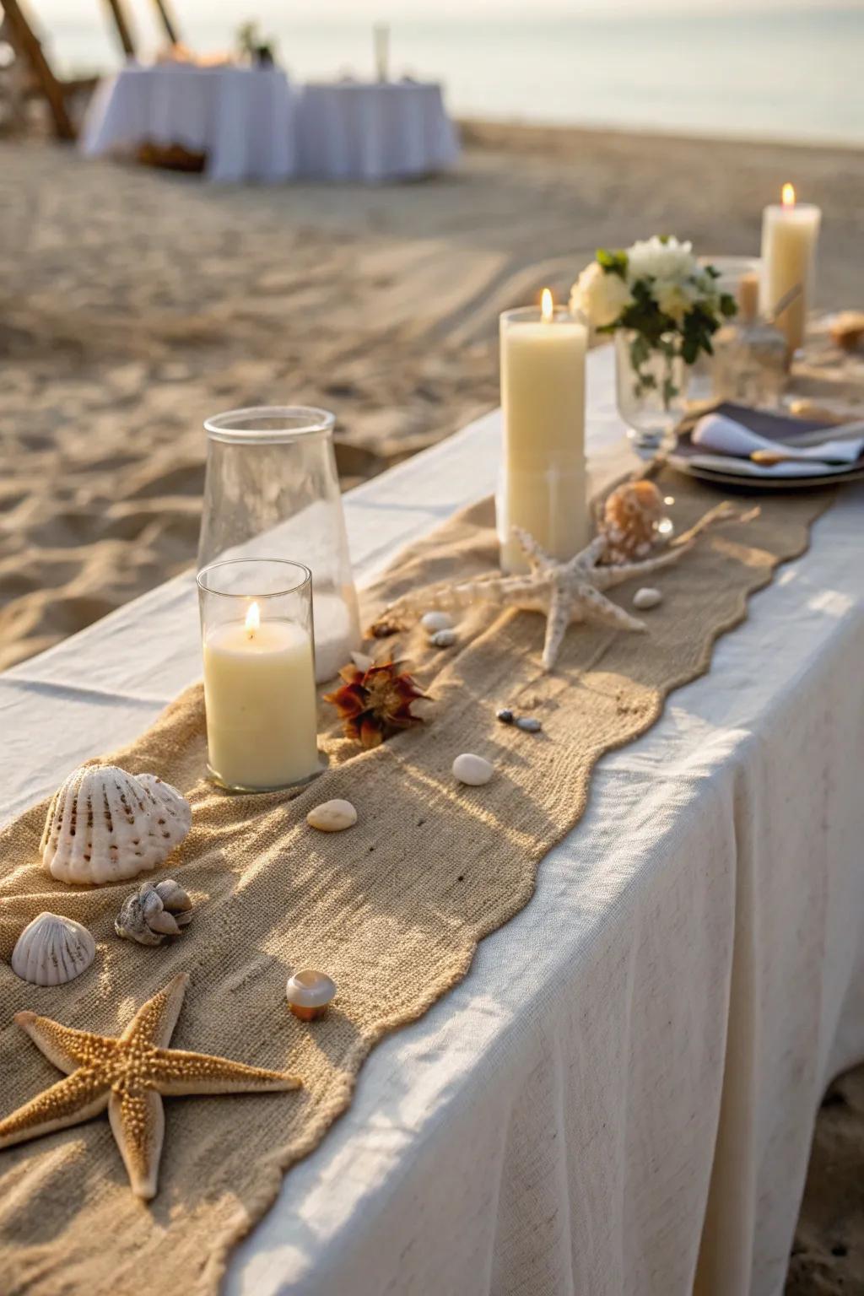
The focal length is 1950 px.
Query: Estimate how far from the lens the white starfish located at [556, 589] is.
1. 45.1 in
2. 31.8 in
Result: 1
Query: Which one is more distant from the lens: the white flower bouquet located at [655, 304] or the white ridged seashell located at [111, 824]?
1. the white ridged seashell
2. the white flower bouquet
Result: 2
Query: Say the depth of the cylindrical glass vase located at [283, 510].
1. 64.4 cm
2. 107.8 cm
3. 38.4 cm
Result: 2
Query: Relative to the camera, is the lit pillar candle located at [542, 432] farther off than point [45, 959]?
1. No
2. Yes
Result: 2
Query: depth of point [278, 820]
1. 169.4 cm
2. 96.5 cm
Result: 2
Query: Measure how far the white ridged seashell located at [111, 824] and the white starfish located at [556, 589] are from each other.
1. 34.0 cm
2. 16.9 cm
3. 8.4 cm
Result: 1
